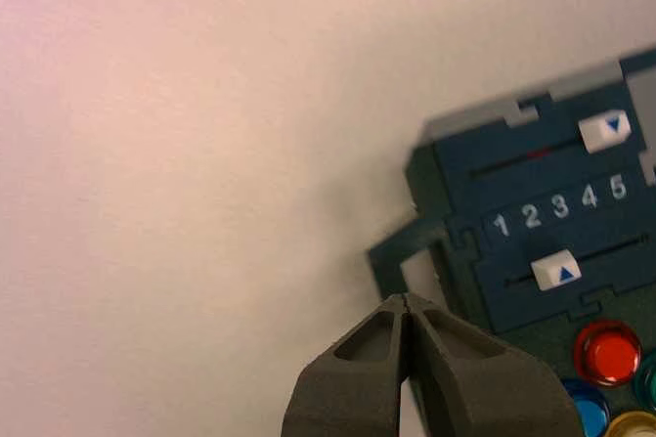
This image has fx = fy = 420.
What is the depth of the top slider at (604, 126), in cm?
19.2
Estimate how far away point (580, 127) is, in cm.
19.6
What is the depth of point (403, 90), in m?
0.288
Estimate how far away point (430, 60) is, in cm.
28.8
